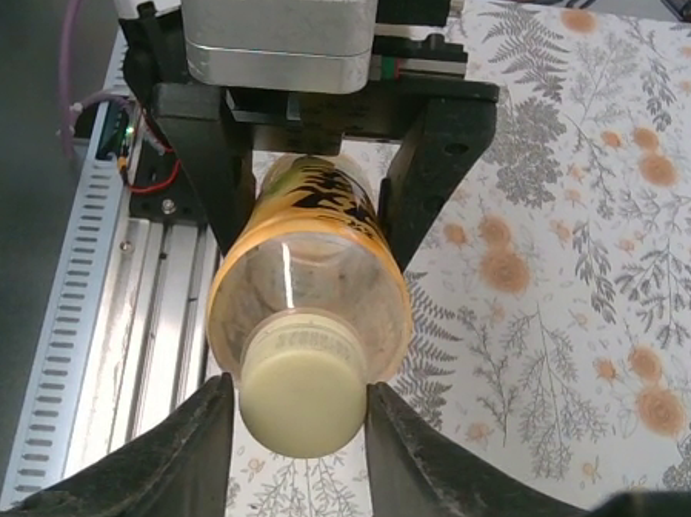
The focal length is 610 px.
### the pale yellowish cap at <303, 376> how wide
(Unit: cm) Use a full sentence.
The span of the pale yellowish cap at <303, 376> from edge to edge is 2.9 cm.

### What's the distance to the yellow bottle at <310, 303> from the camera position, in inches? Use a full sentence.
Measured from the camera, the yellow bottle at <310, 303> is 6.1 in away.

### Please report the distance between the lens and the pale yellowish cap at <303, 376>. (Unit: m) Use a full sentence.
From the viewpoint of this photo, the pale yellowish cap at <303, 376> is 0.137 m away.

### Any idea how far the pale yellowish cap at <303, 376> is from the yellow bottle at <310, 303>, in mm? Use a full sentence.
The vector from the pale yellowish cap at <303, 376> to the yellow bottle at <310, 303> has a length of 26 mm.

